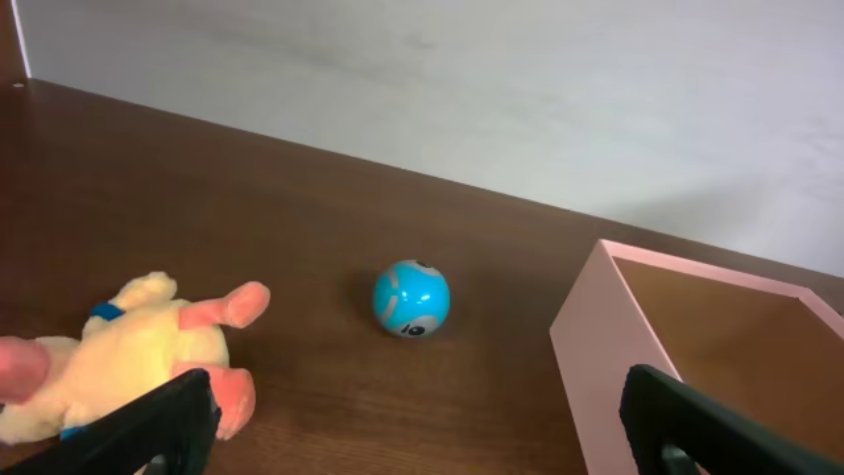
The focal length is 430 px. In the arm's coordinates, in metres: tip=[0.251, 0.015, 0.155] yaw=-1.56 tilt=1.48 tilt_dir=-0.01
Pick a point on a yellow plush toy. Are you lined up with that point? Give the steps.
Yellow plush toy: at (150, 334)
Where the gripper would land if it went straight down: below the picture
Offset right in the picture ≈ -0.119 m
Offset up in the picture ≈ 0.098 m
Picture right, in the arm's axes = (cos(yaw), sin(yaw)) = (cos(-1.56), sin(-1.56)) = (0.011, -1.000)
Picture up, in the arm's axes = (-sin(yaw), cos(yaw)) = (1.000, 0.011)
Move = offset right * picture right + offset up * picture up = -0.119 * (0.011, -1.000) + 0.098 * (1.000, 0.011) = (0.097, 0.120) m
New position = tip + move = (0.251, 0.015) + (0.097, 0.120) = (0.348, 0.135) m
Distance to move = sqrt(0.097^2 + 0.120^2) = 0.154 m
Lined up (within 0.02 m)? 0.154 >= 0.02, so no
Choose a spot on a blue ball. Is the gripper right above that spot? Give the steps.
Blue ball: at (412, 298)
Where the gripper would land if it went straight down: below the picture
Offset right in the picture ≈ 0.020 m
Offset up in the picture ≈ 0.178 m
Picture right, in the arm's axes = (cos(yaw), sin(yaw)) = (cos(-1.56), sin(-1.56)) = (0.011, -1.000)
Picture up, in the arm's axes = (-sin(yaw), cos(yaw)) = (1.000, 0.011)
Move = offset right * picture right + offset up * picture up = 0.020 * (0.011, -1.000) + 0.178 * (1.000, 0.011) = (0.178, -0.018) m
New position = tip + move = (0.251, 0.015) + (0.178, -0.018) = (0.429, -0.003) m
Distance to move = sqrt(0.178^2 + (-0.018)^2) = 0.179 m
Lined up (within 0.02 m)? 0.179 >= 0.02, so no
